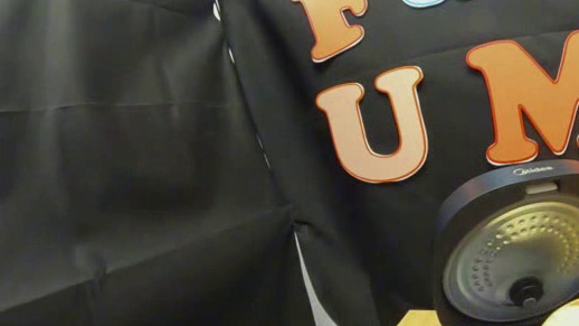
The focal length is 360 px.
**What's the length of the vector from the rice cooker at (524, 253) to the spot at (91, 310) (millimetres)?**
685 mm

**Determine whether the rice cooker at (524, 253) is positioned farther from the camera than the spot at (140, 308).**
no

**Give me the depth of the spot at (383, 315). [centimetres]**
110.5 cm

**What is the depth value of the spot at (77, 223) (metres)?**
0.574 m

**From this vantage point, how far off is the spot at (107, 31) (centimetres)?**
75.3 cm

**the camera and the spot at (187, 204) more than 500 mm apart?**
yes

